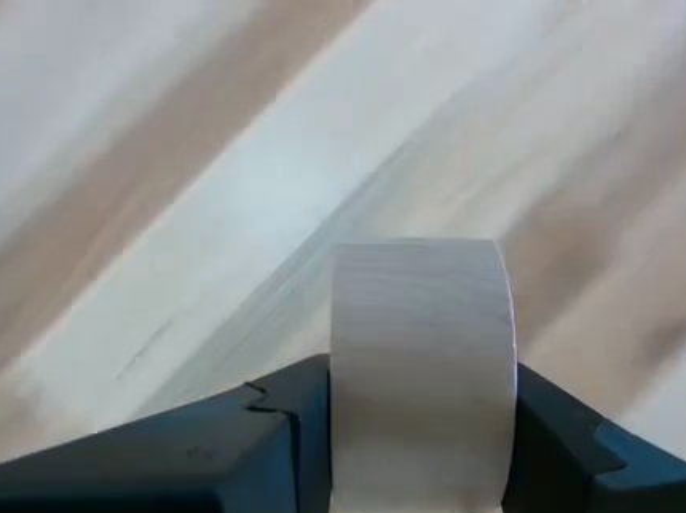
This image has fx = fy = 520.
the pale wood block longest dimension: 0.05 meters
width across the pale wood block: 0.03 meters
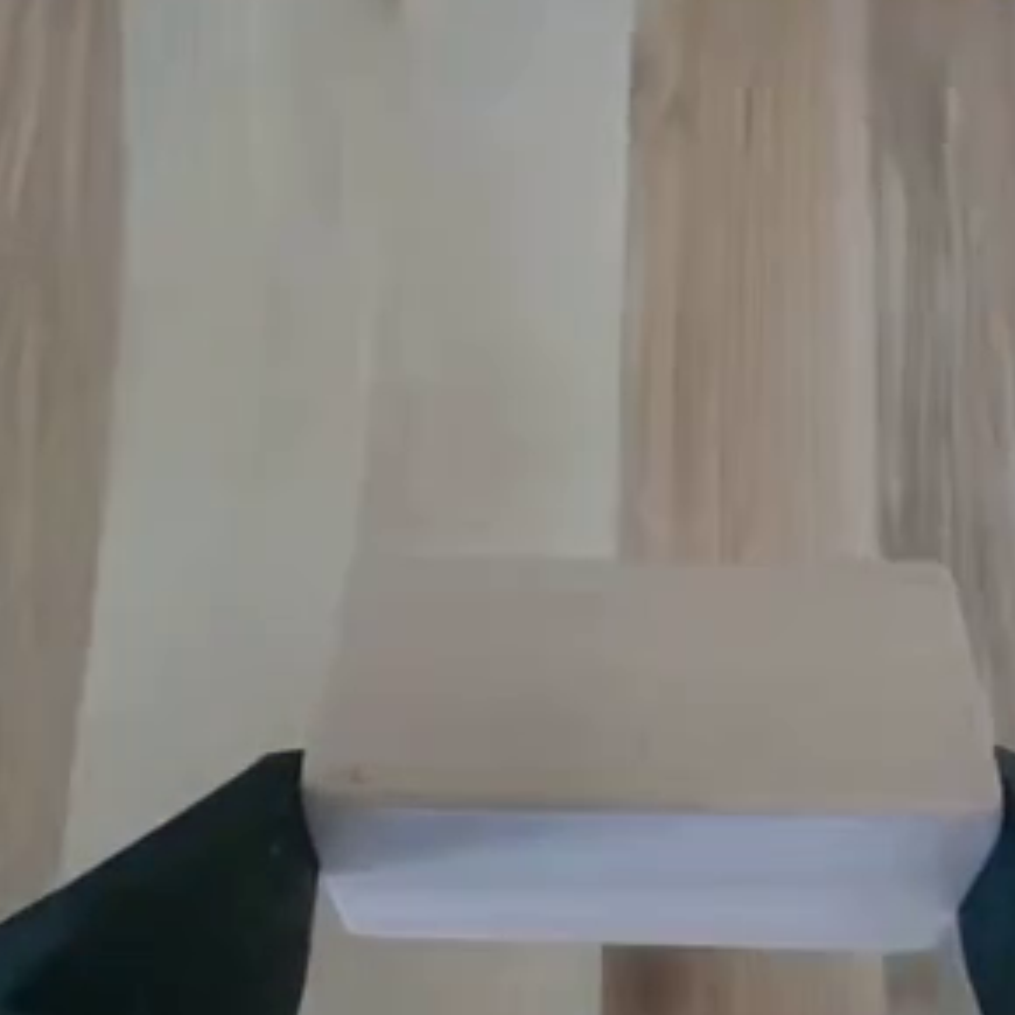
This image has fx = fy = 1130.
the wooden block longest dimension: 0.06 meters
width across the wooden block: 0.04 meters
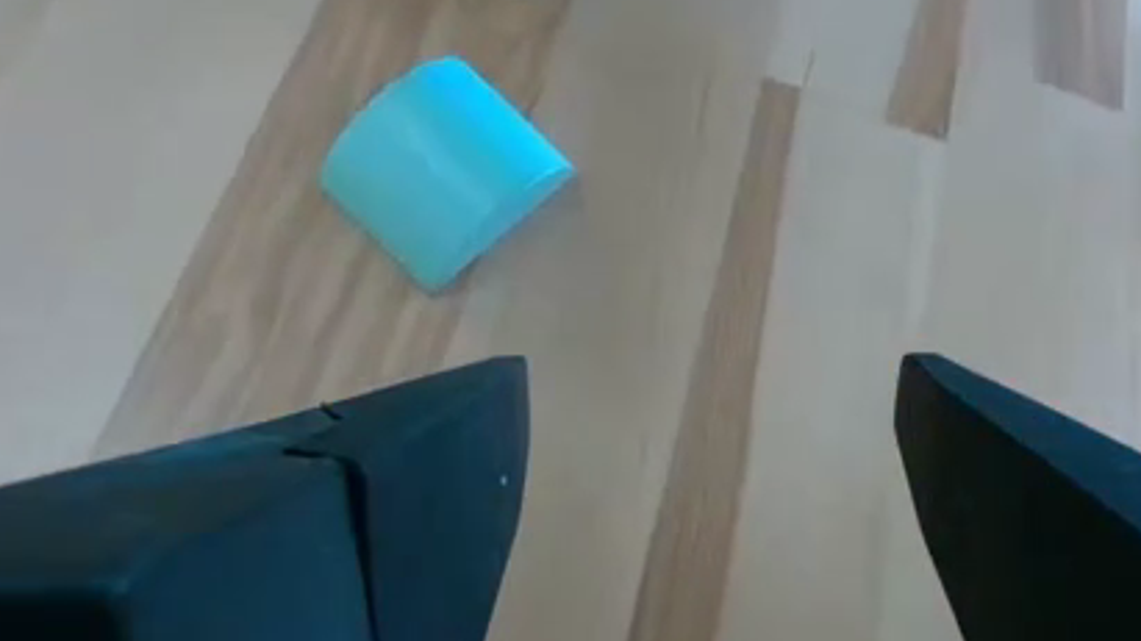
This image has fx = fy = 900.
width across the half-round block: 0.04 meters
